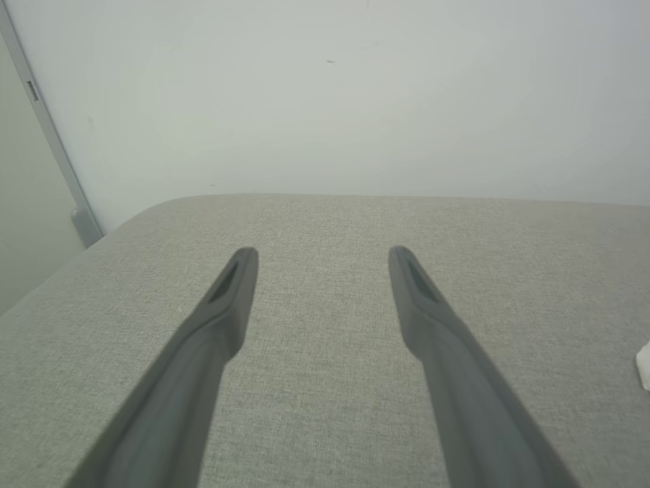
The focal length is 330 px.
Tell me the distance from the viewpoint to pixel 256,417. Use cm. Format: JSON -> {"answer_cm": 20.1}
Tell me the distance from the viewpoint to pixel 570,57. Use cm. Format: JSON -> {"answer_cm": 48.0}
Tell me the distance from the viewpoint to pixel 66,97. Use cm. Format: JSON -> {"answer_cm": 66.3}
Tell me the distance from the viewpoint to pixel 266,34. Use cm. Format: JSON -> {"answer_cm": 54.1}
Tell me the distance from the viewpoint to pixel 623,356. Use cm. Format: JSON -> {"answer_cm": 21.0}
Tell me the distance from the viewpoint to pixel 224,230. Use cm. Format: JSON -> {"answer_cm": 39.7}
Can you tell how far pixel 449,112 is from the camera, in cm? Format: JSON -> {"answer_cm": 55.5}
